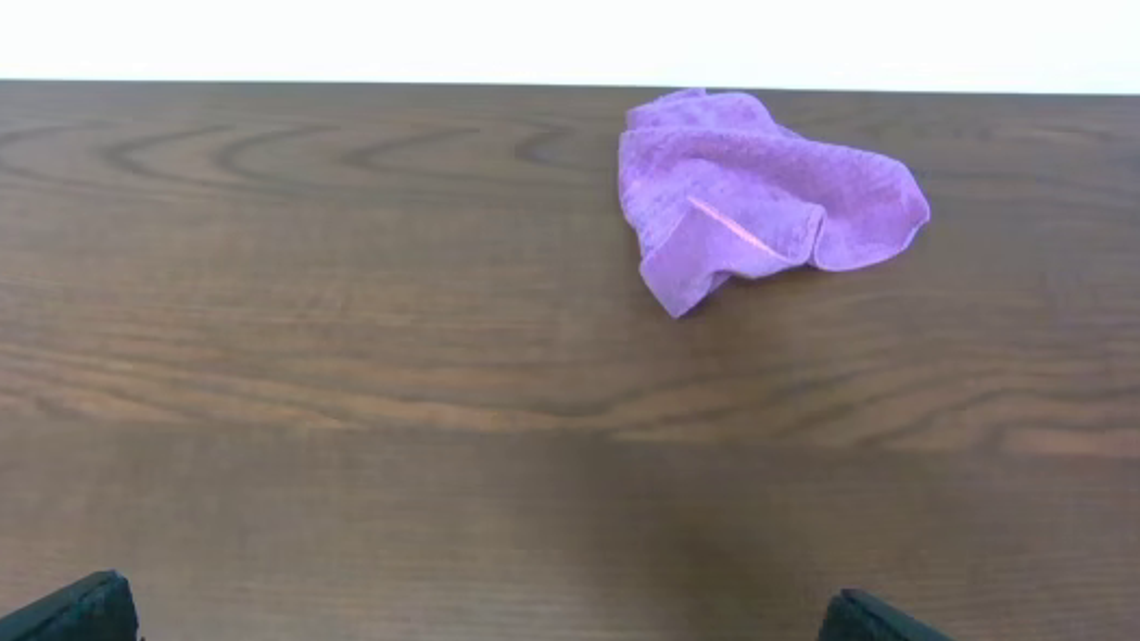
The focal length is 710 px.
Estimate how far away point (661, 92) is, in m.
0.600
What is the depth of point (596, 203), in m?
0.519
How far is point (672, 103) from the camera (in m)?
0.548
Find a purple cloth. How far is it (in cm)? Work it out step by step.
Location: (752, 200)
Edge pixels: (627, 217), (871, 153)
Apparent size = sqrt((871 - 627)^2 + (217 - 153)^2) = 252 px
True size: about 16.7 cm
Depth = focal length * true size / apparent size = 710 * 16.7 / 252 = 47.1 cm
